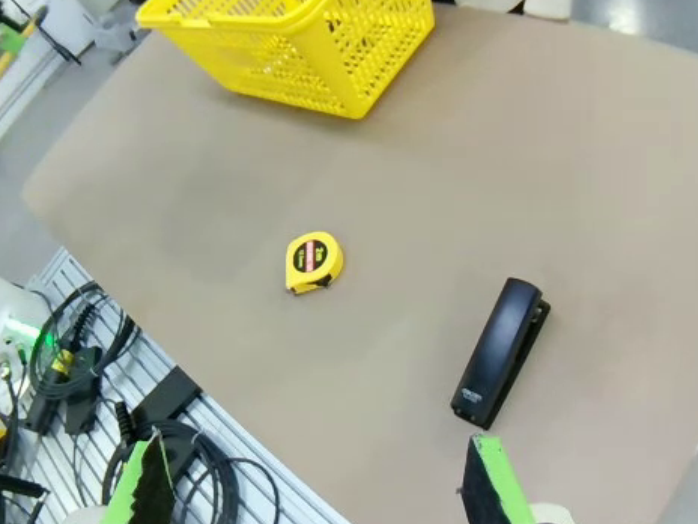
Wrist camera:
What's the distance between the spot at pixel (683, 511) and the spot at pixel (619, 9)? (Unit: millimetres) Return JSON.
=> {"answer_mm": 1771}
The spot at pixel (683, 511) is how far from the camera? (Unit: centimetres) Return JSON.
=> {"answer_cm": 98.7}
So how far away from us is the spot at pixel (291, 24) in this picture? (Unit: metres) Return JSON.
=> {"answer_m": 0.477}
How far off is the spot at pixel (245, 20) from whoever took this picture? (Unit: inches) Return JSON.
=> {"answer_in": 20.0}
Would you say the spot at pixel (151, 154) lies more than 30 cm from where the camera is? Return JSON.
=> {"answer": true}
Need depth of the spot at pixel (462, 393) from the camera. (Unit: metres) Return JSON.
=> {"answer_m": 0.401}
